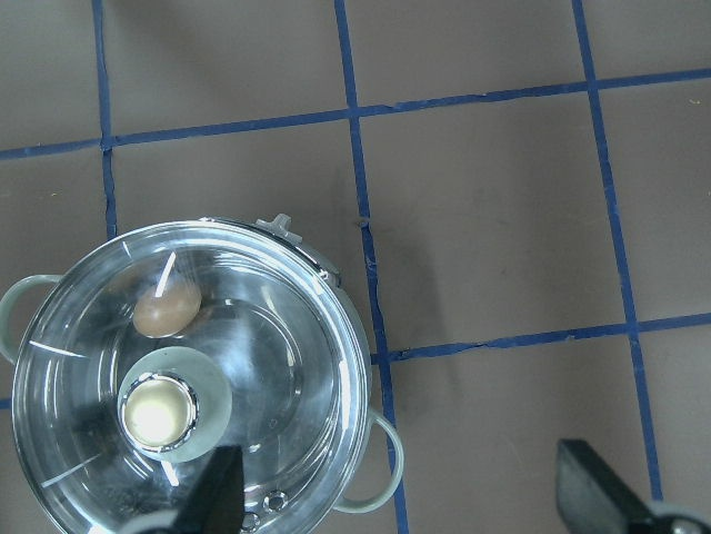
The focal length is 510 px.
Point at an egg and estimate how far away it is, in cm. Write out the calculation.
Position in the image: (167, 308)
Opposite edges: (134, 325), (199, 291)
Apparent size = √((199 - 134)² + (325 - 291)²) = 73 px
Physical size ≈ 5.6 cm
Depth = focal length · physical size / apparent size = 510 · 5.6 / 73 = 39.1 cm
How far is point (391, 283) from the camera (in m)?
0.484
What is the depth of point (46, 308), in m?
0.347
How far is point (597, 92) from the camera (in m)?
0.499
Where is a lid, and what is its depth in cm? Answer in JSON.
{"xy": [196, 336], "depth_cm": 42.9}
